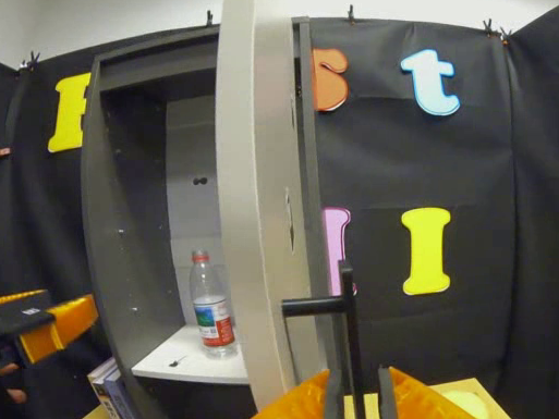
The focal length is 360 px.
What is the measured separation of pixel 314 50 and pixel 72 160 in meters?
0.843

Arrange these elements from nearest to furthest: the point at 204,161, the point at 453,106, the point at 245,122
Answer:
1. the point at 245,122
2. the point at 204,161
3. the point at 453,106

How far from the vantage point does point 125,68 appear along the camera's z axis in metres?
0.429

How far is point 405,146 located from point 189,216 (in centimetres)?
61.1

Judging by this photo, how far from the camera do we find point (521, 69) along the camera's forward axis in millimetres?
783

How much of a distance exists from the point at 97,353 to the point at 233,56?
121.3 centimetres

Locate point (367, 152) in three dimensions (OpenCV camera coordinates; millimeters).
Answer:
(231, -173, 900)

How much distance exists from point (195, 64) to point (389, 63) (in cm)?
69.7

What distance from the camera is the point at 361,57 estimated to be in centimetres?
90.7

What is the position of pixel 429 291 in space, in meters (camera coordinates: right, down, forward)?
(0.406, 0.259, 0.874)

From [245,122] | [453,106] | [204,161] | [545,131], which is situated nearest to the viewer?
[245,122]

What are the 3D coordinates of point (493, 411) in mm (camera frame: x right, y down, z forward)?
(429, 507, 531)

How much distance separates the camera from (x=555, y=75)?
0.636m

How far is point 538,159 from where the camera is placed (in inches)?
28.86

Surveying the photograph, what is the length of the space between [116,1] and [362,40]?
3.173ft

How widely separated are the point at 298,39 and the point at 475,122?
68.8 centimetres

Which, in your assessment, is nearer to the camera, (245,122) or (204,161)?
(245,122)

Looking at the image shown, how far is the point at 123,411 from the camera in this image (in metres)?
0.552

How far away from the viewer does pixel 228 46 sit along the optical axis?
0.357 feet

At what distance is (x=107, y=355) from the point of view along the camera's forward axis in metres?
0.973

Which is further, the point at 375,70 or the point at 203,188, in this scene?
the point at 375,70

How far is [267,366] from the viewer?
10.8 centimetres
